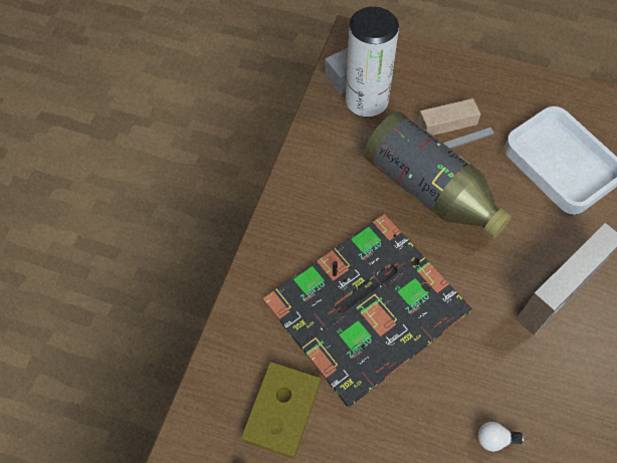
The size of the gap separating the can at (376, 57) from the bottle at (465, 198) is 4 cm.
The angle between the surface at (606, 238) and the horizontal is 0°.
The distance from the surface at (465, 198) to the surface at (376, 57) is 18 cm.
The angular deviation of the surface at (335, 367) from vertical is 90°.
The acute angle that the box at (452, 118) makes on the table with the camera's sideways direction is 16°.
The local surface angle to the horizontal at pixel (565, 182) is 0°.
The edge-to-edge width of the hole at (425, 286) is 1 cm.
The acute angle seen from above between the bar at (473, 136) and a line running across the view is 21°.
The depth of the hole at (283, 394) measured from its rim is 1 cm.
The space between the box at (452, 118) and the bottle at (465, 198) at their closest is 2 cm.
